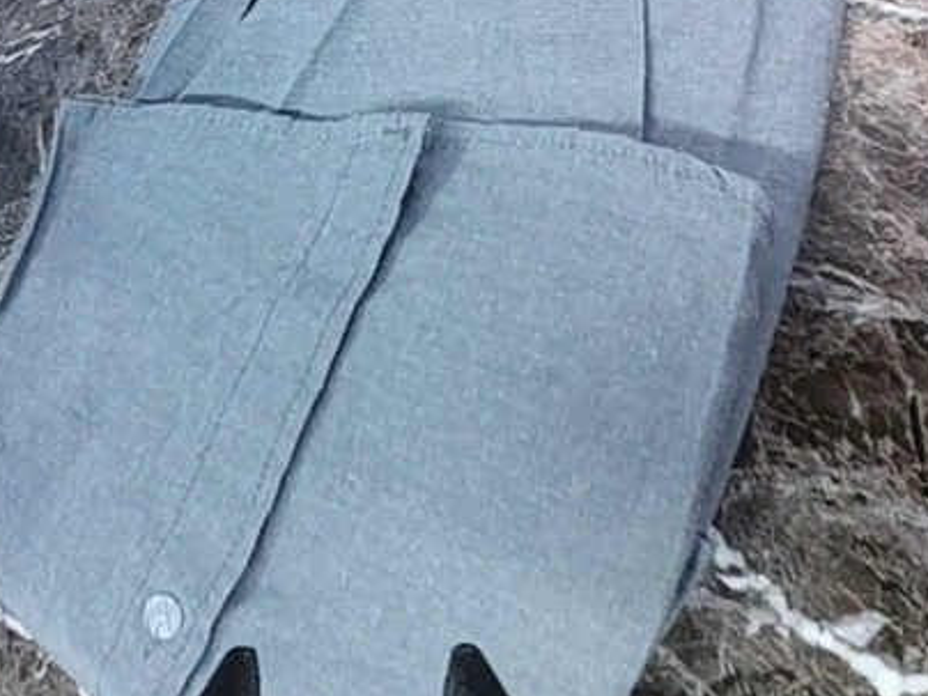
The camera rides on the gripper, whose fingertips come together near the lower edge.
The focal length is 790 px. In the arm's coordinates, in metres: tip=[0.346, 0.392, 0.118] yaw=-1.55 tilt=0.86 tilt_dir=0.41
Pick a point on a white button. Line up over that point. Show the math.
White button: at (164, 612)
Where the gripper would land: (492, 621)
Offset right in the image ≈ -0.088 m
Offset up in the image ≈ -0.001 m
Image right, in the arm's axes = (cos(yaw), sin(yaw)) = (cos(-1.55), sin(-1.55)) = (0.021, -1.000)
Image up, in the arm's axes = (-sin(yaw), cos(yaw)) = (1.000, 0.021)
Move = offset right · image right + offset up · image up = -0.088 · (0.021, -1.000) + (-0.001) · (1.000, 0.021) = (-0.003, 0.088) m
New position = tip + move = (0.346, 0.392) + (-0.003, 0.088) = (0.343, 0.480) m
Distance to move = √((-0.003)² + 0.088²) = 0.088 m
Lined up before the move (within 0.02 m)? 0.088 ≥ 0.02, so no
